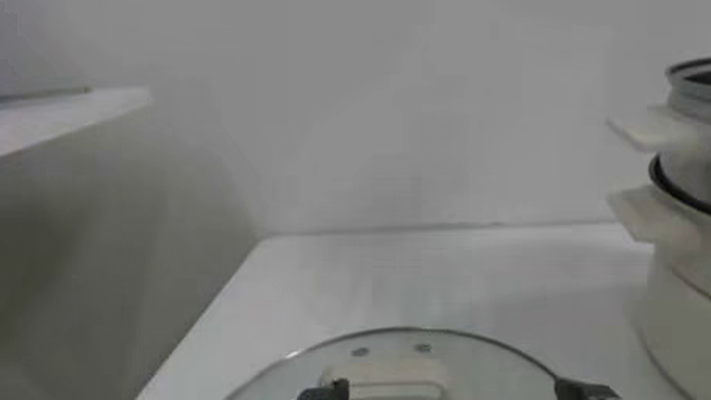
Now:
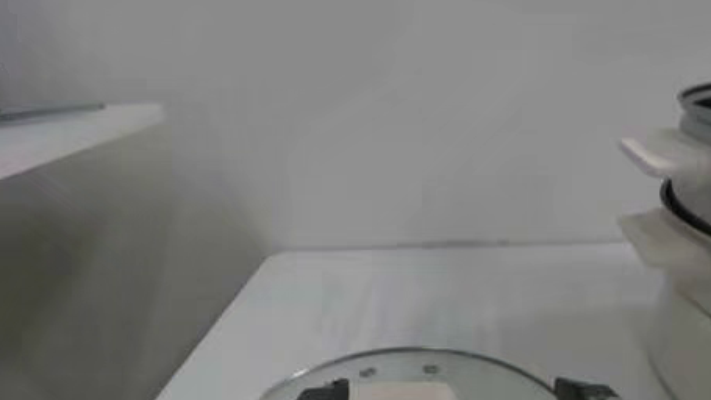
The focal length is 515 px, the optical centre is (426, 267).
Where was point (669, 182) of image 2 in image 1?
[657, 158]
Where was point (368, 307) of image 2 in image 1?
[360, 288]
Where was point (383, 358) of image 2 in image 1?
[376, 338]
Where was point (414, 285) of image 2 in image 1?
[407, 266]
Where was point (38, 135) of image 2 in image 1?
[22, 117]
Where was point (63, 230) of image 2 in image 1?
[51, 216]
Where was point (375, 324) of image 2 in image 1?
[368, 305]
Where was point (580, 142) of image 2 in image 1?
[571, 122]
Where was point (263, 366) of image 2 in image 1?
[256, 348]
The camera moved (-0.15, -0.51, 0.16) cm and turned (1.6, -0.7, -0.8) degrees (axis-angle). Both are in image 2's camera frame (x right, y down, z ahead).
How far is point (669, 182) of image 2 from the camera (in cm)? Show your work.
Same point in image 1: (657, 158)
Lens distortion: small
Corrected for the turn = (657, 158) rotated by (-1.6, 0.7, 0.8) degrees = (665, 176)
Disparity in y = 176 - 182 = -6 px, too small to triangulate
Depth: about 39.6 cm
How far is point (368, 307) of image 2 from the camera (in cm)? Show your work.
Same point in image 1: (360, 288)
Lens distortion: small
Corrected for the turn = (360, 288) rotated by (-1.6, 0.7, 0.8) degrees = (366, 302)
Disparity in y = 302 - 307 = -5 px, too small to triangulate
Depth: about 55.7 cm
